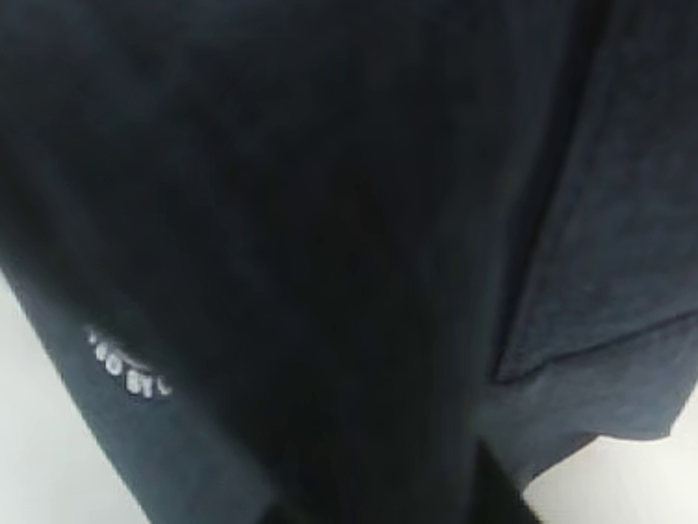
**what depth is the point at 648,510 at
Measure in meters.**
About 0.220m.

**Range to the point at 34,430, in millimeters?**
About 226mm.

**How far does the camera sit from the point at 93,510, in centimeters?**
About 22.0cm.

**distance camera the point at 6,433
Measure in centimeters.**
About 22.5cm.

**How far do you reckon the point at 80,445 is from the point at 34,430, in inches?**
About 0.5in.

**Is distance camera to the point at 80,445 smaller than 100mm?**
No.

